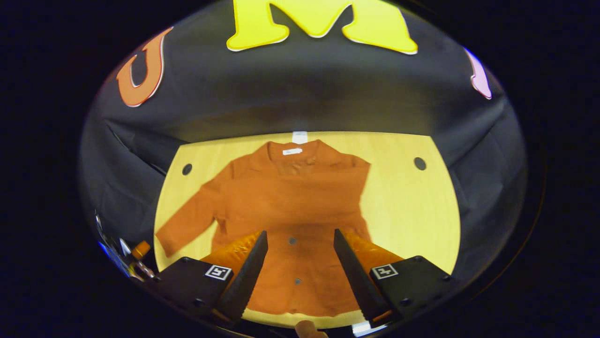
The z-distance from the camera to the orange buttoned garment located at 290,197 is 37.5 centimetres.
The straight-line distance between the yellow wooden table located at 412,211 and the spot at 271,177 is 42.5 centimetres.
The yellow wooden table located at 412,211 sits 32.9 centimetres from the camera.
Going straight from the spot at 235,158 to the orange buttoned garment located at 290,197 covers 26.0 centimetres.
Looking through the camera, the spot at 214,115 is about 35.0 centimetres away.
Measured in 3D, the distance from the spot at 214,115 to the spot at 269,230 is 38.9 centimetres.
